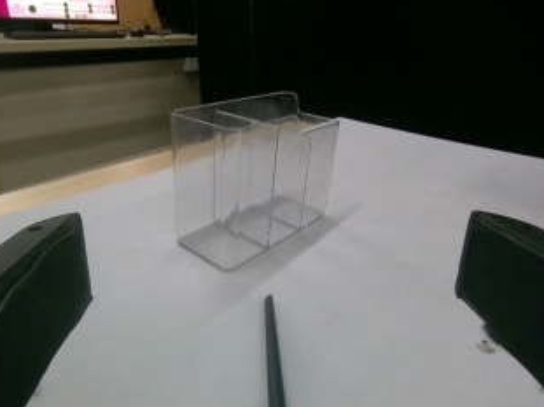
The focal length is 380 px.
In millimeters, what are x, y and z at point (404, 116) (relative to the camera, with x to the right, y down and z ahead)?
(409, -272, 1222)

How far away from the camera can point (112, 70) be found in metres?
1.473

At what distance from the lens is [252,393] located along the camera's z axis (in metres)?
0.178

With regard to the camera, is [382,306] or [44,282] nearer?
[44,282]

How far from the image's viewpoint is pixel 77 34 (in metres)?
1.425

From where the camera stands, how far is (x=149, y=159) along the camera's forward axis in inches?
20.00

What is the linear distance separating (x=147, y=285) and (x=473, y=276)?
198mm

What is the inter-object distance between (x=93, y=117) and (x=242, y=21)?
69.6 centimetres

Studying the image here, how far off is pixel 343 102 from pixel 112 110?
36.75 inches

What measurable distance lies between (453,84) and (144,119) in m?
1.223

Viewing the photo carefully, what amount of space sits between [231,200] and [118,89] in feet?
4.916

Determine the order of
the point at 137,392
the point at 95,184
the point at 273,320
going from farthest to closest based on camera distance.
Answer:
the point at 95,184
the point at 273,320
the point at 137,392

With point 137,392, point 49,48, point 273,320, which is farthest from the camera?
point 49,48

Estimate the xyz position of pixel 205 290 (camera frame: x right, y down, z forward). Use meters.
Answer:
(-0.043, 0.056, 0.240)

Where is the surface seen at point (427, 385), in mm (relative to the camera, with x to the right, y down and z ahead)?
(76, 89, 194)

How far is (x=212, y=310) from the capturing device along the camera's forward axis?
22.5cm

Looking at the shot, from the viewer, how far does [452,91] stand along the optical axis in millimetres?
1119

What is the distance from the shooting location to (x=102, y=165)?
1562 mm

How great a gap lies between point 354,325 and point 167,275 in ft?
0.402

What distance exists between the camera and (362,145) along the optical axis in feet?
1.791

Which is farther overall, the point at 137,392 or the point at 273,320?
the point at 273,320

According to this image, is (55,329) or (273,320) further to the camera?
(273,320)

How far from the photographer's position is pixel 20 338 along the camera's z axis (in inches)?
2.27
